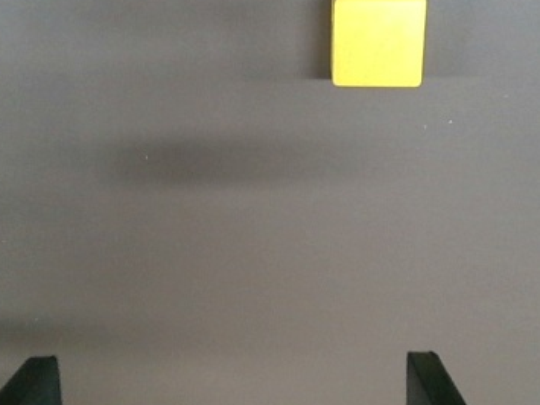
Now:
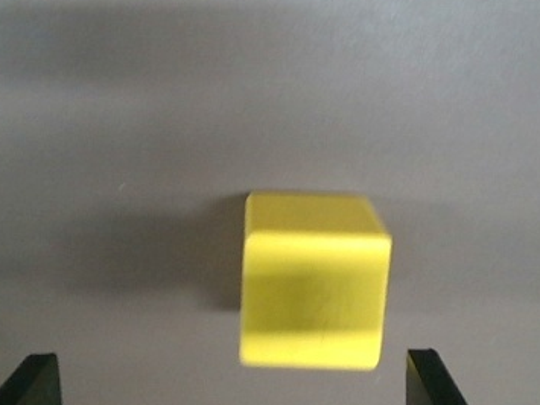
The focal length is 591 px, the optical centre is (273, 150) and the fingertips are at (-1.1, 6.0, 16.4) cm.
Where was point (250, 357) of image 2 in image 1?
[338, 82]
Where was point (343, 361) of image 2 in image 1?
[398, 82]
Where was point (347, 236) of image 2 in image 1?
out of view
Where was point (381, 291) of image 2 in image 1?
[421, 32]
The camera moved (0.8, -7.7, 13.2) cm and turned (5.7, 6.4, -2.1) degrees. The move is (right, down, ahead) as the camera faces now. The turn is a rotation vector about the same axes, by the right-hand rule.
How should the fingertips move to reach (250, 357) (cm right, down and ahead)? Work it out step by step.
Same point in image 1: (338, 82)
Lens distortion: small
With the camera's turn undone = (338, 82) rotated by (-5.7, -6.4, 2.1) degrees = (273, 143)
Disparity in y = 143 − 357 = -214 px
Pixels from centre = 143 − 150 = -7 px
Depth = (focal length × move down − pixels from centre × move ahead) / disparity = (591 × (-7.7) − (-7) × 13.2) / (-214) = (-4550.7 − (-92.4)) / (-214) = -4458.3 / (-214) = 20.8 cm
Right of the camera = (x − centre x) × depth / focal length = (250 − 273) × 20.8 / 591 = -0.8 cm
Down from the camera = (y − centre y) × depth / focal length = (357 − 150) × 20.8 / 591 = 7.3 cm
From the fingertips = (right, down, depth) − fingertips = (-0.8, 7.3, 20.8) − (-1.1, 6.0, 16.4) = (0.3, 1.3, 4.4) cm
Would closing now pinch that exact spot? no
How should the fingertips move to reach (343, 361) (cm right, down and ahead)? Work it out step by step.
Same point in image 1: (398, 82)
Lens distortion: small
With the camera's turn undone = (398, 82) rotated by (-5.7, -6.4, 2.1) degrees = (331, 145)
Disparity in y = 145 − 361 = -216 px
Pixels from centre = 145 − 150 = -5 px
Depth = (focal length × move down − pixels from centre × move ahead) / disparity = (591 × (-7.7) − (-5) × 13.2) / (-216) = (-4550.7 − (-66)) / (-216) = -4484.7 / (-216) = 20.8 cm
Right of the camera = (x − centre x) × depth / focal length = (343 − 273) × 20.8 / 591 = 2.5 cm
Down from the camera = (y − centre y) × depth / focal length = (361 − 150) × 20.8 / 591 = 7.4 cm
From the fingertips = (right, down, depth) − fingertips = (2.5, 7.4, 20.8) − (-1.1, 6.0, 16.4) = (3.6, 1.4, 4.4) cm
Would closing now pinch that exact spot? no
